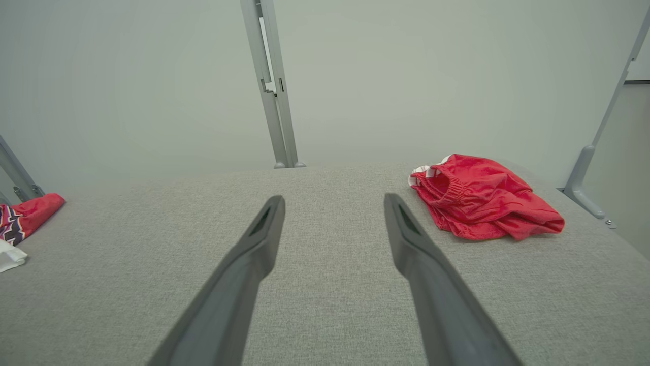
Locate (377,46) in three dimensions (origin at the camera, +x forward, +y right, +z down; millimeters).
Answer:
(640, 134, -346)

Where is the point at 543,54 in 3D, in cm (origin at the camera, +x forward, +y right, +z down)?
(62.7, 56.2, -32.8)

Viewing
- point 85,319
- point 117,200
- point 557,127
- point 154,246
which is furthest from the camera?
point 557,127

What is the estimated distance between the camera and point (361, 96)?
706 millimetres

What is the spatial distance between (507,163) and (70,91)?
120.1 cm

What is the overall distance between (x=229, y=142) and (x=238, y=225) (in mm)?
522

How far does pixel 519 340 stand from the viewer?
0.671 feet

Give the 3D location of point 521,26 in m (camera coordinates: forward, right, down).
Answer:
(0.600, 0.484, -0.382)

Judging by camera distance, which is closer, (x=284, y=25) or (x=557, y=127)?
(x=284, y=25)

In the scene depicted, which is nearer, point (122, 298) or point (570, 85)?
point (122, 298)

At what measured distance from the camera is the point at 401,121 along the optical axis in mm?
734

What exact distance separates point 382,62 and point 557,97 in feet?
1.636

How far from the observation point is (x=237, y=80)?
0.708 m

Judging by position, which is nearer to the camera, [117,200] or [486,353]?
[486,353]

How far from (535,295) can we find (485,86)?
2.026 feet

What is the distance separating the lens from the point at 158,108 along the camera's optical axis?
757 millimetres

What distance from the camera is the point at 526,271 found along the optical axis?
258mm

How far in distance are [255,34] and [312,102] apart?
226 millimetres

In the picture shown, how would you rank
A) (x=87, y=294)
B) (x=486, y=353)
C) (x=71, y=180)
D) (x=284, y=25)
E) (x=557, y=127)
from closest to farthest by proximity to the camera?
(x=486, y=353), (x=87, y=294), (x=284, y=25), (x=557, y=127), (x=71, y=180)

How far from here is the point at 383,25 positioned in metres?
0.616

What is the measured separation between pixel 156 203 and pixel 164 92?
18.27 inches

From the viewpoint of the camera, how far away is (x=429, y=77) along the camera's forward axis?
670mm

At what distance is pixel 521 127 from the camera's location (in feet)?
2.377
